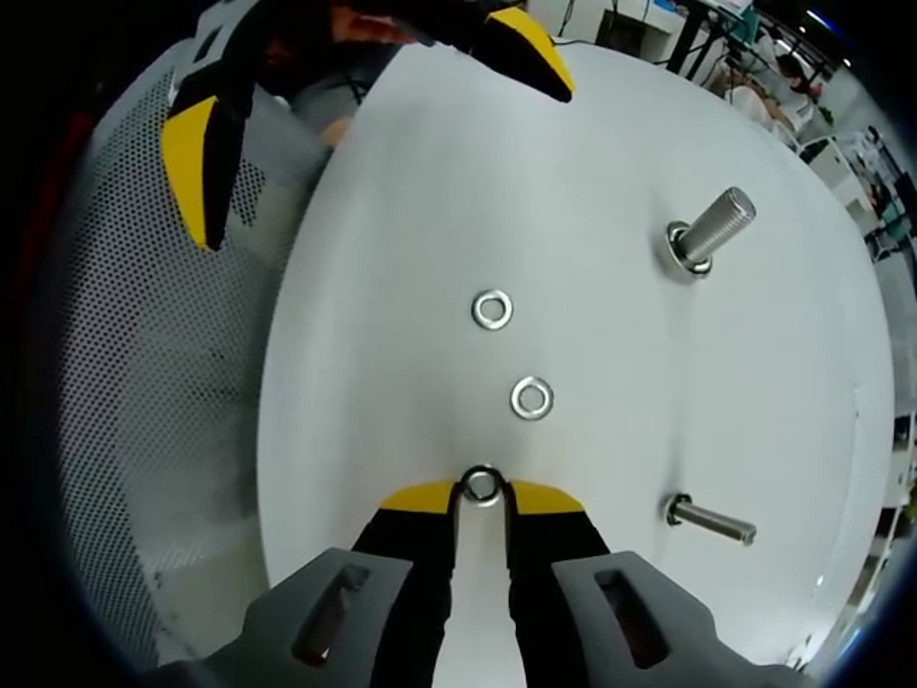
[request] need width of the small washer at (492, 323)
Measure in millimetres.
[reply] Roughly 19 mm
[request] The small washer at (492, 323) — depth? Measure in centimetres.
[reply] Roughly 14.0 cm
